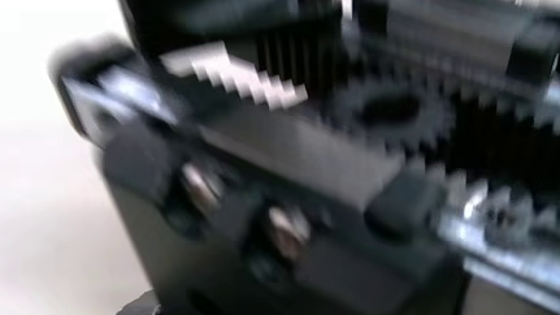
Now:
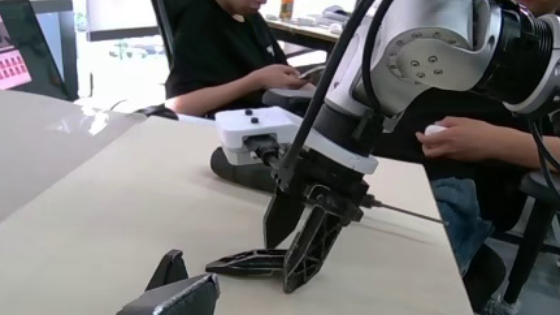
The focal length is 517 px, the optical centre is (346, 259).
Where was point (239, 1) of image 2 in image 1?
out of view
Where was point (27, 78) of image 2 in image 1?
out of view
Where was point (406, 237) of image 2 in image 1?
out of view
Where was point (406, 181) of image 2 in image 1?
out of view
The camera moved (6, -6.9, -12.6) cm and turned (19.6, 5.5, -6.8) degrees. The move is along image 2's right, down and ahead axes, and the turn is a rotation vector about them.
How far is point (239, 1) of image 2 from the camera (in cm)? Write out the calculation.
In image 1: out of view, so can't triangulate
Depth by eye ≈ 140.4 cm
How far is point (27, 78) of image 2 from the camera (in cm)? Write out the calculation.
In image 1: out of view, so can't triangulate
Depth by eye ≈ 97.1 cm
